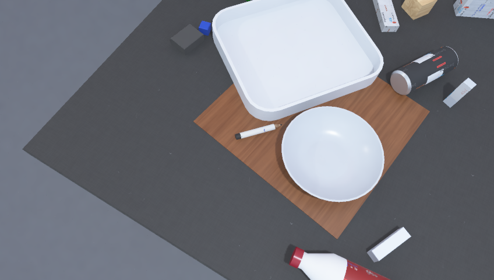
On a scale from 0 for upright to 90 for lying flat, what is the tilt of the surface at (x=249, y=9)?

~0 deg

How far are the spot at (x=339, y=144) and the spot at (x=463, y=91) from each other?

~25.7 centimeters

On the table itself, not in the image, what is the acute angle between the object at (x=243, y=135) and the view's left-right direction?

~18 deg

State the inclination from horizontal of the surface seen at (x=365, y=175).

~44 deg

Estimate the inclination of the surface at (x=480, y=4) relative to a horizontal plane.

~90 deg

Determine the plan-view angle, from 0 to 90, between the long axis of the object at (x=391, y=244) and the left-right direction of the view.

~33 deg

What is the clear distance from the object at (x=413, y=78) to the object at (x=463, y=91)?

~3.9 centimeters

